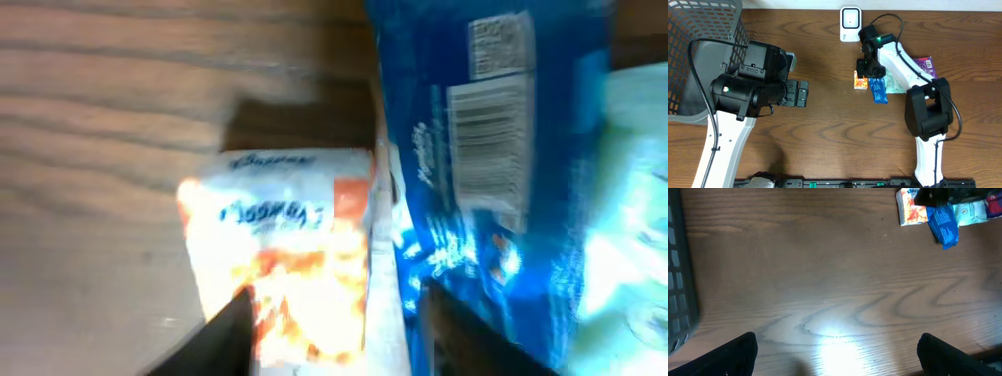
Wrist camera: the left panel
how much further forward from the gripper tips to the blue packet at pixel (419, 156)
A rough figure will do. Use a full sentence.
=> Projected onto the approach axis, the distance from the fingertips to the blue packet at pixel (419, 156) comes to 2 cm.
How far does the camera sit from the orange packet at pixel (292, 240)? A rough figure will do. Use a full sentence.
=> Measured from the camera, the orange packet at pixel (292, 240) is 9 cm away.
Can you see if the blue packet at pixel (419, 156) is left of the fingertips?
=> no
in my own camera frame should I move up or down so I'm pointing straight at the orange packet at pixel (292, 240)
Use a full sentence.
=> In the wrist camera image, pointing straight at the orange packet at pixel (292, 240) requires the gripper to move up.
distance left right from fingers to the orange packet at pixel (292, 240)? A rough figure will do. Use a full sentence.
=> Relative to the jaws, the side-to-side position of the orange packet at pixel (292, 240) is 1 cm left.
